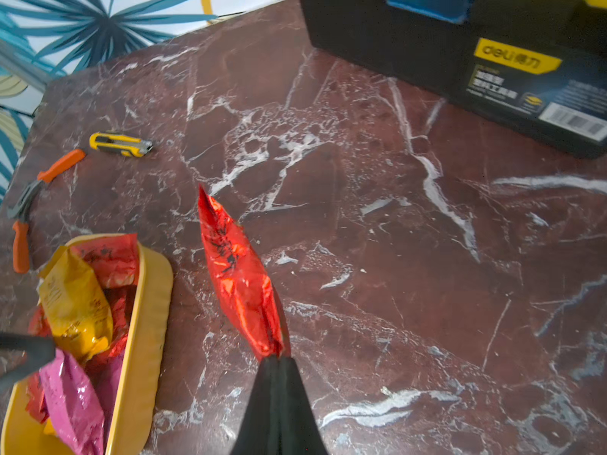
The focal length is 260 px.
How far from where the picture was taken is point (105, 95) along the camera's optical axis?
478 millimetres

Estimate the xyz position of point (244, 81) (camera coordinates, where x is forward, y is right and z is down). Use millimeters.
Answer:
(387, -93, -212)

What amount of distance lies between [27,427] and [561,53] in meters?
0.600

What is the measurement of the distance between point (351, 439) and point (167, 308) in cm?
23.6

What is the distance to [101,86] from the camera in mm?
492

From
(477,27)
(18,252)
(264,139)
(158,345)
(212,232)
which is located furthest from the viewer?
(18,252)

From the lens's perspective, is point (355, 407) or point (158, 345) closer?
point (355, 407)

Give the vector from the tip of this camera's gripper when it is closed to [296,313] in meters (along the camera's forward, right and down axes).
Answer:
(0.181, 0.001, 0.036)

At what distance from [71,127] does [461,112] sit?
68.8 centimetres

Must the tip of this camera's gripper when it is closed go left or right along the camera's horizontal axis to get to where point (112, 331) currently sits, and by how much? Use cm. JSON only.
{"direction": "left", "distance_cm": 18.7}

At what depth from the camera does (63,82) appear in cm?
54.2

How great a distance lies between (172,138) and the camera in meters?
0.395

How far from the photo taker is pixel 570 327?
0.742ft

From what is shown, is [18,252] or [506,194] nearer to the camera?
[506,194]

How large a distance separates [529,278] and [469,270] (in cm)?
4.2

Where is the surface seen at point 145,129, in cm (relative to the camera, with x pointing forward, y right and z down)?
(41.8, -27.8, -16.2)

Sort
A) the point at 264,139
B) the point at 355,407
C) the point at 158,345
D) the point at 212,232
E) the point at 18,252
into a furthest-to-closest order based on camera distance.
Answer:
the point at 18,252 → the point at 264,139 → the point at 158,345 → the point at 355,407 → the point at 212,232

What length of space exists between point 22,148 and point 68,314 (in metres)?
0.629

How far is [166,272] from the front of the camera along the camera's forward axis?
1.003ft

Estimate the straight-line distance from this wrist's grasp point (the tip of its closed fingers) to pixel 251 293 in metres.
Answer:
0.028

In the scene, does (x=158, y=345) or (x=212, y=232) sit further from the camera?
(x=158, y=345)

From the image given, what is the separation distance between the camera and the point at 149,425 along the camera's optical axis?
0.894 ft

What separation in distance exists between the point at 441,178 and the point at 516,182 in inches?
2.38

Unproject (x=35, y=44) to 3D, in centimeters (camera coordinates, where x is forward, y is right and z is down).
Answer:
(50.4, -60.6, -38.6)

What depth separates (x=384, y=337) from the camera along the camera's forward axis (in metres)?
0.252

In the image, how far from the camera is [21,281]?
400 mm

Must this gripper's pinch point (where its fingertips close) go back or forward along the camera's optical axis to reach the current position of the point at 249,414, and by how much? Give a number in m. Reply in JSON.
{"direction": "back", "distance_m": 0.029}
